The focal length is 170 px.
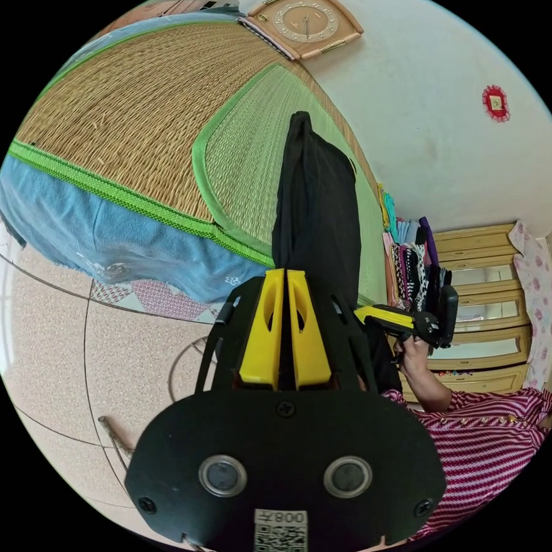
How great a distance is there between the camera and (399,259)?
1280mm

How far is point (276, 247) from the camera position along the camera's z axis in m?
0.322

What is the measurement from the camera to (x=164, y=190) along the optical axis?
0.635ft

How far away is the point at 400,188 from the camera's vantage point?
170.8cm

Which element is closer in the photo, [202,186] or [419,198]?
[202,186]

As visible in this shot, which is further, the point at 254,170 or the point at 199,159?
the point at 254,170

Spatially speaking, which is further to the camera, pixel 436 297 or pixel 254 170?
pixel 436 297

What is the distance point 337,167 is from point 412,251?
3.832 feet

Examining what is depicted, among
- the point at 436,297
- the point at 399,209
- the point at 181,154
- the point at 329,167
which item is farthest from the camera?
the point at 399,209

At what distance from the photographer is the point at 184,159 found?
0.217m

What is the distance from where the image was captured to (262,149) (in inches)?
14.04

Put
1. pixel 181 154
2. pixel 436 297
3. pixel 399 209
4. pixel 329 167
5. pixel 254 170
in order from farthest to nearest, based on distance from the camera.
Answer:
1. pixel 399 209
2. pixel 436 297
3. pixel 329 167
4. pixel 254 170
5. pixel 181 154

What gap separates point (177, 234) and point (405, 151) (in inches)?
86.07

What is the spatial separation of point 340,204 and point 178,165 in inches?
20.80

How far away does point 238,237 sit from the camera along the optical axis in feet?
0.907

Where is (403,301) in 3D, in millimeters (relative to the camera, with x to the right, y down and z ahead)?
(1089, 215, 1226)

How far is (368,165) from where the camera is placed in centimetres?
156.8

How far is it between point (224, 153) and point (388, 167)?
6.955 feet

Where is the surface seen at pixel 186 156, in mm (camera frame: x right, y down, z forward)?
(-146, -192, 220)

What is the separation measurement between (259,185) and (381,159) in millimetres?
1981

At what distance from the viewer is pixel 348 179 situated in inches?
26.10

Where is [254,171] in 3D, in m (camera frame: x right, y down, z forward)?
(-0.048, -0.221, 0.329)

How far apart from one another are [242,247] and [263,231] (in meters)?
0.060
